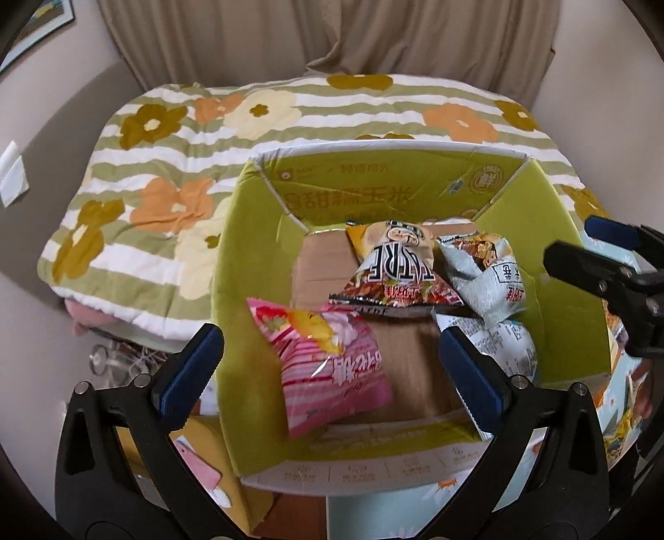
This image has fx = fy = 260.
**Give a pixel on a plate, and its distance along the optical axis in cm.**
This photo doesn't show any plate.

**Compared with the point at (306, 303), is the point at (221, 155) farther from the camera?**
yes

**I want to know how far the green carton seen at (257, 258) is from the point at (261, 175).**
7.5cm

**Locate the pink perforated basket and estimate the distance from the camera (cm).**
The camera can't see the pink perforated basket from here.

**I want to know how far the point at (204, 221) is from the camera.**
54.7cm

